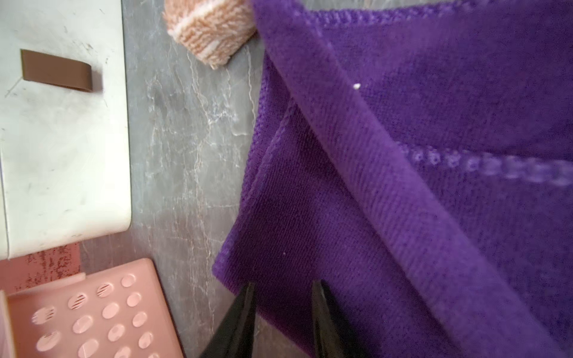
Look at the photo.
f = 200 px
Prompt: At what distance from the camera does pixel (293, 274) appear?
Response: 97 millimeters

Prompt: From where this photo was taken, how far away is pixel (219, 157)?
Response: 130 millimeters

Prompt: How far are pixel (293, 274) and pixel (244, 298) from each other?
Response: 26 millimeters

Prompt: distance pixel (219, 157) and pixel (242, 172)
Response: 22 millimeters

Prompt: Compute the depth of pixel (191, 80) in camera coordinates.
Response: 141 millimeters

Prompt: How far are pixel (285, 279) and pixel (93, 194) from each other?
Response: 194 millimeters

